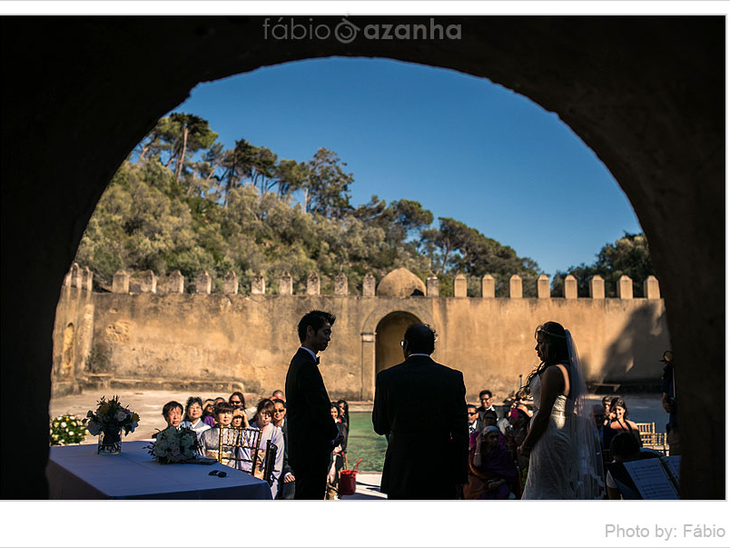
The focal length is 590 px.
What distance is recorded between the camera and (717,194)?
2.07 meters

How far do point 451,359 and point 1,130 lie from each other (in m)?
15.8

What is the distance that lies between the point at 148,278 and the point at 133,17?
16.7 metres

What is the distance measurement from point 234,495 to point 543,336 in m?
1.99

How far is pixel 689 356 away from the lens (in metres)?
2.24

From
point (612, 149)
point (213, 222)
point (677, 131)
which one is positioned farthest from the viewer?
point (213, 222)

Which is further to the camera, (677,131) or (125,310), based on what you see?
(125,310)

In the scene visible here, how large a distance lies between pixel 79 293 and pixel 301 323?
15.1 metres

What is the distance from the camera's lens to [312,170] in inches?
1971

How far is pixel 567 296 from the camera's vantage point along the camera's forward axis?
17466 mm

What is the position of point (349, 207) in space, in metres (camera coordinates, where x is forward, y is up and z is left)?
(49.03, 5.49, 1.32)

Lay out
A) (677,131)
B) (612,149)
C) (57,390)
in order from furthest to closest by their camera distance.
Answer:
(57,390) → (612,149) → (677,131)

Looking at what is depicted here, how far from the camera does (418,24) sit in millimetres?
2380

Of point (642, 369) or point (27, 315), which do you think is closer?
point (27, 315)

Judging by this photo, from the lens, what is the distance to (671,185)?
7.43 ft

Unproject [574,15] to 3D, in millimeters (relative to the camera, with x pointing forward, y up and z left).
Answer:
(2172, 945, -767)

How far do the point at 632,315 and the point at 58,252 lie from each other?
17.6 m

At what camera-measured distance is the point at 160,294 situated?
17.5 m

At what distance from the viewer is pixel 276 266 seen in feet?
108

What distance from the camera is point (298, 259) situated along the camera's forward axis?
34.8 metres

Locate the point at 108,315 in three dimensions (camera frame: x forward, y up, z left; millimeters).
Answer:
(17480, -1236, 7593)

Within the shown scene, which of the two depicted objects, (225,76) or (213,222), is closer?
(225,76)

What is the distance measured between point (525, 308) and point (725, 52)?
15.7 metres
